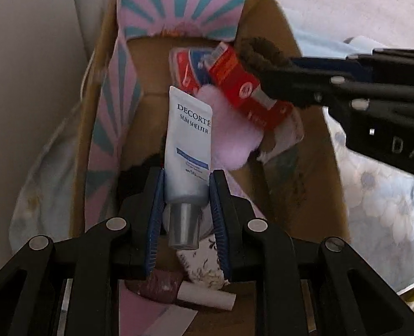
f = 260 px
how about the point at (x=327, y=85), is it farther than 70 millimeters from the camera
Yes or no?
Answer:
yes
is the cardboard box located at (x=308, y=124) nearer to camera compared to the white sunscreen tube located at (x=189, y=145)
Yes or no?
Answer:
no
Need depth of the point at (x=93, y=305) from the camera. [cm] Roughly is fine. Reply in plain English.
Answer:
The camera sees the point at (x=93, y=305) at a depth of 5 centimeters.
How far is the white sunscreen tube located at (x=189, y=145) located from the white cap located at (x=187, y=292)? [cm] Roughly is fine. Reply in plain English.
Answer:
From the white sunscreen tube located at (x=189, y=145) to the white cap located at (x=187, y=292) it is 12 centimeters.
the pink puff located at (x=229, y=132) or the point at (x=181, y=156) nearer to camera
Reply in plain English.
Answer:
Of the pink puff located at (x=229, y=132) and the point at (x=181, y=156), the shallower in depth is the point at (x=181, y=156).
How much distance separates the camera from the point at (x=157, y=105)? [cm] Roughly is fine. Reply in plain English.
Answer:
The distance from the camera to the point at (x=157, y=105) is 24 centimeters.
